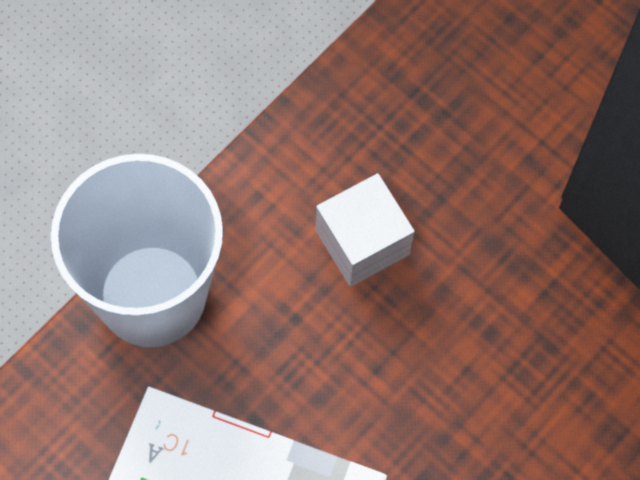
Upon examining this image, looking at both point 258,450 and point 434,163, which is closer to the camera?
point 258,450

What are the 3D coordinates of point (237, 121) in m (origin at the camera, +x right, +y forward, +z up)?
(-0.093, 1.920, 0.133)

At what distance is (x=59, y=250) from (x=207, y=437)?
0.123 metres

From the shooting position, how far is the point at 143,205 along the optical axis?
86.9 cm

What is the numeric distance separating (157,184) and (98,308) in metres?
0.075

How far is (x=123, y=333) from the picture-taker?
2.843 feet

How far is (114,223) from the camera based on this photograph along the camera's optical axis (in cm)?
87.5

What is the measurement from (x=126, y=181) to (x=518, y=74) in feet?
0.793

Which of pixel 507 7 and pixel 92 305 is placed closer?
pixel 92 305

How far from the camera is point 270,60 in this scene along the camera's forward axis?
1.946 metres

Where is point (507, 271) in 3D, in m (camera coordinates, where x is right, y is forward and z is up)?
(0.100, 0.914, -0.017)

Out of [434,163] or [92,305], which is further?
[434,163]

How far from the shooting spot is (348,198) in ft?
2.911

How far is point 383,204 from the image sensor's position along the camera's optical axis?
0.886 m

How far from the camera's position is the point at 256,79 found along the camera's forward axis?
193.8 centimetres

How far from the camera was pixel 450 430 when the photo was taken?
0.884m

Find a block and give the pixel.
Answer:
[364, 230]

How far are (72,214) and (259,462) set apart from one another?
154 mm
